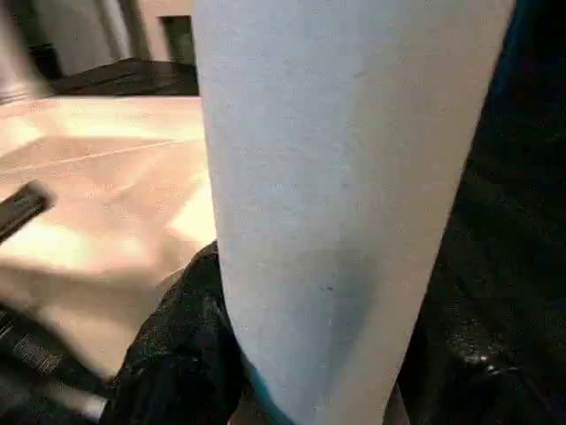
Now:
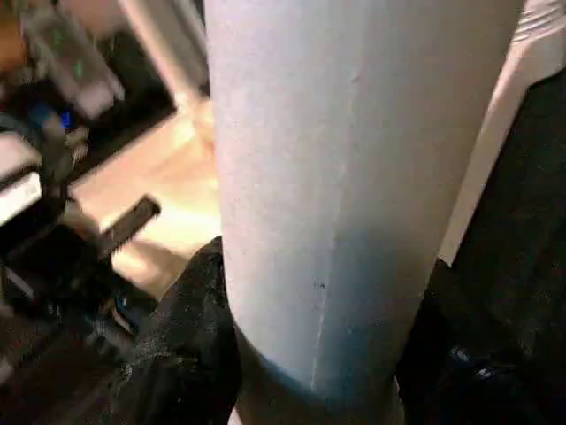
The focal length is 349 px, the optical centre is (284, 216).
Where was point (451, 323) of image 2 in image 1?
on the gripper
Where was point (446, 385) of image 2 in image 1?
on the gripper
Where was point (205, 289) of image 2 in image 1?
on the gripper
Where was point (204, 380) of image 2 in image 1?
on the gripper
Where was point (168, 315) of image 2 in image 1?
on the gripper
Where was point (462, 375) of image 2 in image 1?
on the gripper
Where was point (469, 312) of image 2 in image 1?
on the gripper
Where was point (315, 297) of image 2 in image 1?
moved
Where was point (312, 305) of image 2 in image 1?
moved
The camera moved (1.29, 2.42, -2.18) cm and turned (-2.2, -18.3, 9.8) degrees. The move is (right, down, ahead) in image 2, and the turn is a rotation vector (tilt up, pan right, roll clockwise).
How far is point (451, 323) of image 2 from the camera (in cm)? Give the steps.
Same point in image 1: it moves with the camera, so can't triangulate
Depth ~ 6.8 cm
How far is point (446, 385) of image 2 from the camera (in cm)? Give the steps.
Same point in image 1: it moves with the camera, so can't triangulate
Depth ~ 6.6 cm
